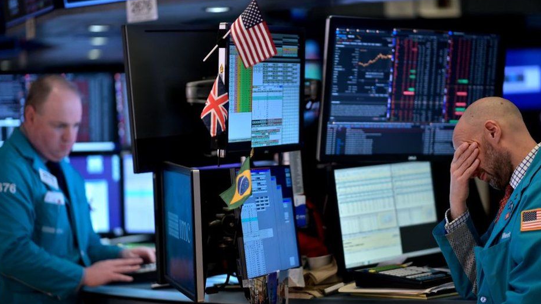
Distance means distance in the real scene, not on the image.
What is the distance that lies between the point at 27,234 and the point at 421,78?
1889mm

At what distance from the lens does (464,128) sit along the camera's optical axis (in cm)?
258

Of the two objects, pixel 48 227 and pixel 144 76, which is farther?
pixel 48 227

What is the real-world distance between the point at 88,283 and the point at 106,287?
11 cm

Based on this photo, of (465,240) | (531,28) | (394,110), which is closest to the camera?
(465,240)

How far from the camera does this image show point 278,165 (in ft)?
9.25

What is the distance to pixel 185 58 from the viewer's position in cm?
291

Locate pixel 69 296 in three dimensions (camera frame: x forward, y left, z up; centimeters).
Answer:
(332, 91, -65)

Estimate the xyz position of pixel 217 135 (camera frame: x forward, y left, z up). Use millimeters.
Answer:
(2536, 183, 58)

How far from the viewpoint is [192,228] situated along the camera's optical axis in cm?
262

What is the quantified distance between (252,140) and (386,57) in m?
0.89

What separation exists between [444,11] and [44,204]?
2287 millimetres

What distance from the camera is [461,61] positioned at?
338 cm

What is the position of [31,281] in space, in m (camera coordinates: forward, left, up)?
(3.20, 1.04, -0.57)

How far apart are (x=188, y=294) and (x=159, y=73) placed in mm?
858

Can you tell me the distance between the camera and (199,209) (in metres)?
2.60

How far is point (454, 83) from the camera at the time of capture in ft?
11.1

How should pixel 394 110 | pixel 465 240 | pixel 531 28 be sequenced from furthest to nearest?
1. pixel 531 28
2. pixel 394 110
3. pixel 465 240

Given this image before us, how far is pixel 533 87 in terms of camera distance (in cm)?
537

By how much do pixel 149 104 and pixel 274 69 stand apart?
1.64 ft

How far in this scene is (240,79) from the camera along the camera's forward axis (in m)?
2.63

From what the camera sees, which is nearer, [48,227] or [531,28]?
[48,227]
